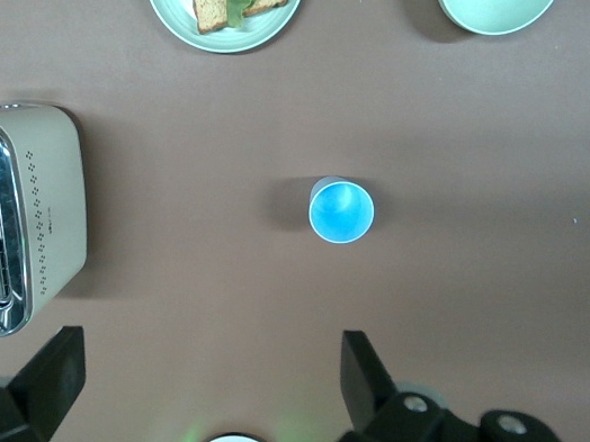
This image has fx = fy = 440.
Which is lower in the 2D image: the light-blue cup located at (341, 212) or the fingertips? The fingertips
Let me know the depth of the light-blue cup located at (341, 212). Roughly 58.6 centimeters
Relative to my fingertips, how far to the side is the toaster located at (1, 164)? Left: 23.1 centimeters
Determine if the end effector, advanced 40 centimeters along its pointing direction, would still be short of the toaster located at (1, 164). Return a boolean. False
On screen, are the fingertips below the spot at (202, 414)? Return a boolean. False
